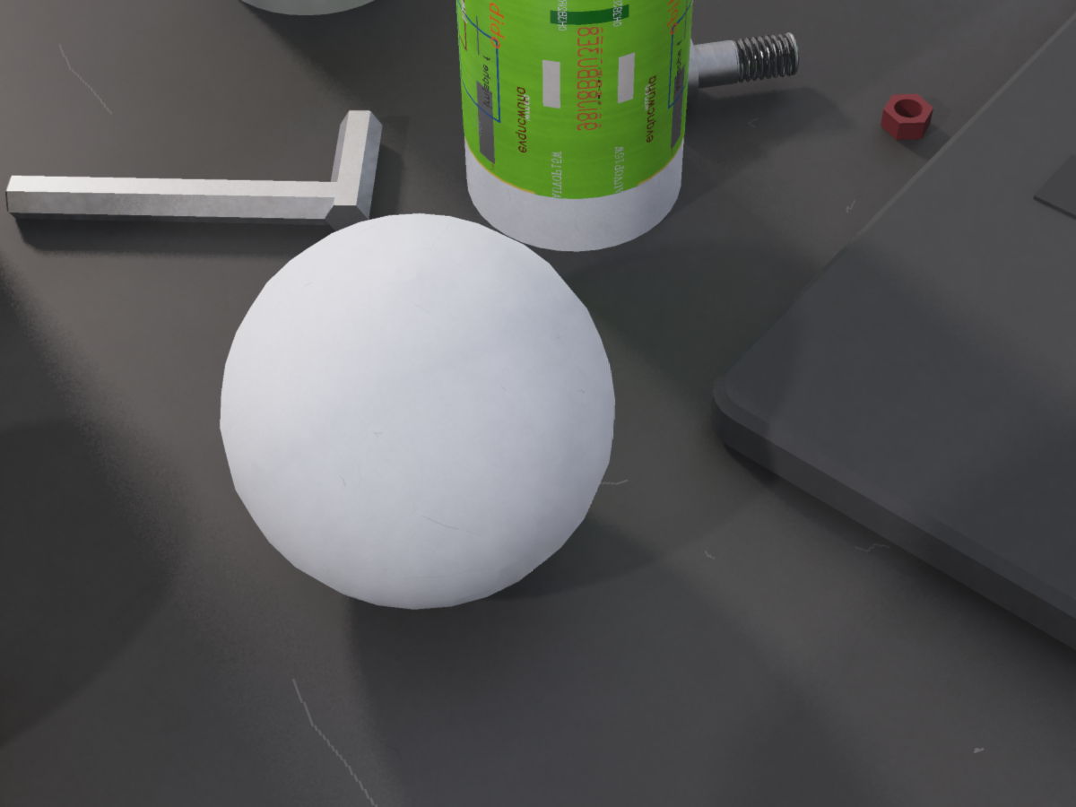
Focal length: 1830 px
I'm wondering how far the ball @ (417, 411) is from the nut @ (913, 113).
17.8 centimetres
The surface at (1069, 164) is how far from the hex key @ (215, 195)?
17.8 centimetres
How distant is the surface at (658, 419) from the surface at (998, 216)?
8.3 centimetres
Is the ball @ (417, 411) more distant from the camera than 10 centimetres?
yes
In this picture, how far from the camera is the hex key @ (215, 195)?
38.4 centimetres
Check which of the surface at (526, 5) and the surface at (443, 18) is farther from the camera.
the surface at (443, 18)
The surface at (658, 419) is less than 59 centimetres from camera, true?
yes
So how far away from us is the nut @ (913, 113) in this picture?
40.8 centimetres
